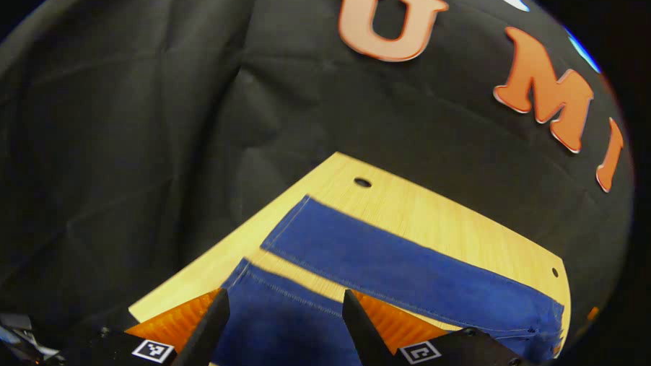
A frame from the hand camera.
Measured from the camera, the spot at column 343, row 32 is 57 cm away.
The range from the camera to the spot at column 437, row 118 is 64 cm.
Between the spot at column 185, row 250 and the spot at column 463, row 259, the one more in the foreground is the spot at column 463, row 259.
Looking at the spot at column 273, row 27 and the spot at column 195, row 58, the one further back is the spot at column 273, row 27.
Seen from the camera, the spot at column 151, row 115 lies at a depth of 44 cm.
